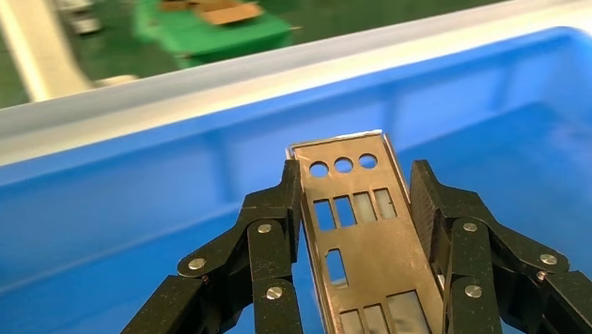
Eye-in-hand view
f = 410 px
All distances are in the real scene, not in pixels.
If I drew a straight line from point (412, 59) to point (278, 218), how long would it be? 34.3 centimeters
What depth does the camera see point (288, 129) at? 25.6 centimeters
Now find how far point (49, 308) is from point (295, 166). 16.7 centimeters
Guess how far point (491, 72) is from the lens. 31.6 centimeters
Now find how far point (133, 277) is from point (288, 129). 12.4 centimeters
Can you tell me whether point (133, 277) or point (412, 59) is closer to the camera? point (133, 277)
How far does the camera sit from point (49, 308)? 22.9 centimeters
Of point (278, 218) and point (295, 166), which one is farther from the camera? point (295, 166)
